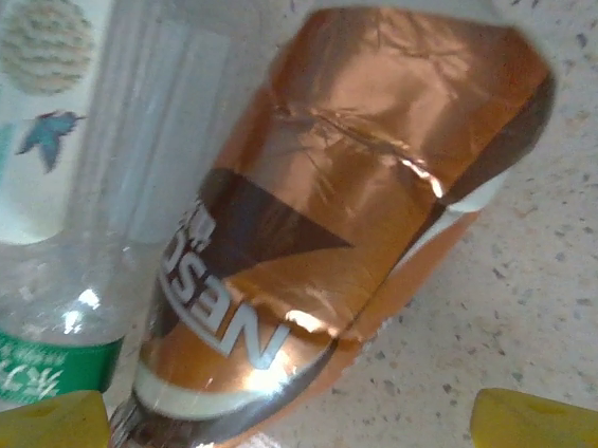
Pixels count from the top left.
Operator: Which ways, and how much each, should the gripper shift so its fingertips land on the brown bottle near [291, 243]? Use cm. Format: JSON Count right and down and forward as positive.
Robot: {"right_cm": 0, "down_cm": -4, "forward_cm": 0}
